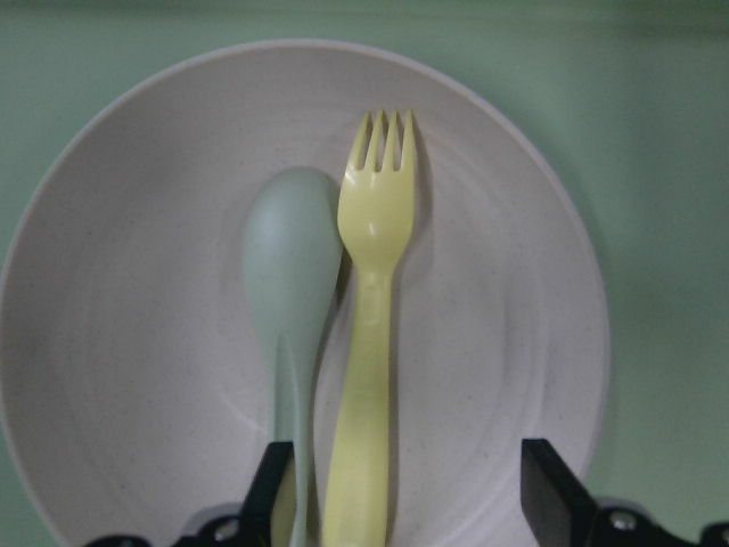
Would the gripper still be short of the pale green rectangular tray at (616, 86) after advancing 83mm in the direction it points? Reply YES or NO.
NO
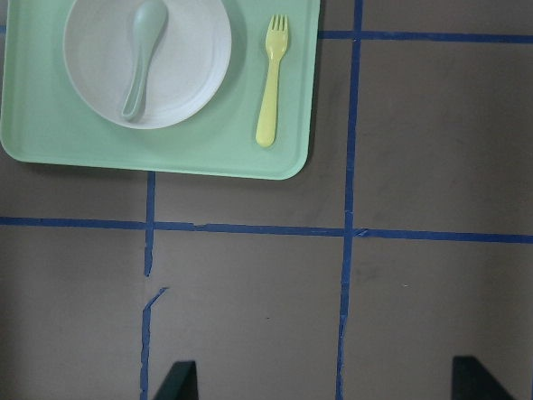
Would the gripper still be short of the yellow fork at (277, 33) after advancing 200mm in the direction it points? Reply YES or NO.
YES
